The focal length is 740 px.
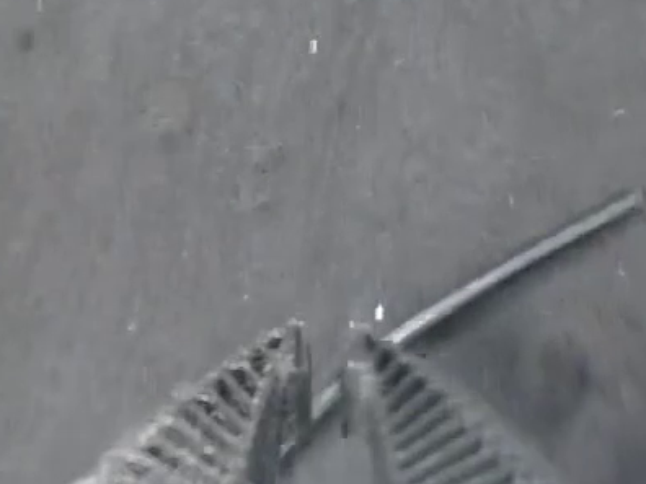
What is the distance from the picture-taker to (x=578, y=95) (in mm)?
156

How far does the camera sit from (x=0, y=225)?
6.86 inches

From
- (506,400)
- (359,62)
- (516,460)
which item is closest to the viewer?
(516,460)

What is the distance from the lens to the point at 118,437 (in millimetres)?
159

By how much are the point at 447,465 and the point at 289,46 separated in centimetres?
10.7

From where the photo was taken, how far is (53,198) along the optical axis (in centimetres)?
17.3

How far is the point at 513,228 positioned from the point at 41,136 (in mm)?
110

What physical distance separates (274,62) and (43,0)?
0.061 meters

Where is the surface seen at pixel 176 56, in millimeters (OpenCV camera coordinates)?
(-34, -43, 175)

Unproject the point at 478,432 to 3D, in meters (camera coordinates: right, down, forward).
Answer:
(0.022, 0.027, 0.102)

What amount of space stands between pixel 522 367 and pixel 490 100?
0.189 ft

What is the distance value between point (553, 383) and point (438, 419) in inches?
1.94

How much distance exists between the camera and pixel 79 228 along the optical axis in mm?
171

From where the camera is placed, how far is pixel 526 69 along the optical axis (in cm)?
15.9

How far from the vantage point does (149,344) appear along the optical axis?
0.162 metres

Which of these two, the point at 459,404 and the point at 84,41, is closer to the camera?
the point at 459,404

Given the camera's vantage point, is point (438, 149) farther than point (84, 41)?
No

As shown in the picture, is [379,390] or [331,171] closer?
[379,390]

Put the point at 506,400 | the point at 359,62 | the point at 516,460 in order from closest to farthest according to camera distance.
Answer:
the point at 516,460 → the point at 506,400 → the point at 359,62

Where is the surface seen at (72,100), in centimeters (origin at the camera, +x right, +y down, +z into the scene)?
(-5.8, -3.3, 17.8)

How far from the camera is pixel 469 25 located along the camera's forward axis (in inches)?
6.45

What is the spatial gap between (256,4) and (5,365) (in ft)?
0.325

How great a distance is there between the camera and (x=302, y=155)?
16.5 cm
